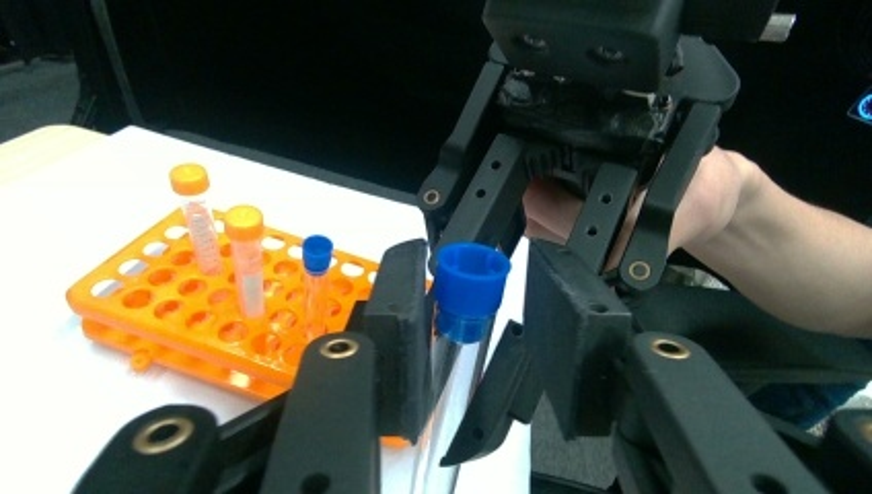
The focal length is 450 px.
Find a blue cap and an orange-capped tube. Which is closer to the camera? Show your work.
Blue cap: pixel (469, 313), depth ≈ 11.5 cm
Orange-capped tube: pixel (243, 219), depth ≈ 24.1 cm
Depths: 11.5 < 24.1
Closer: blue cap
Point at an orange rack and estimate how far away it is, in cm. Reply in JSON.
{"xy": [159, 311], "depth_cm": 28.5}
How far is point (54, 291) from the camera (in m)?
0.33
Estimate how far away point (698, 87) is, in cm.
12.2
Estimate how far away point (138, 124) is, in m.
1.29
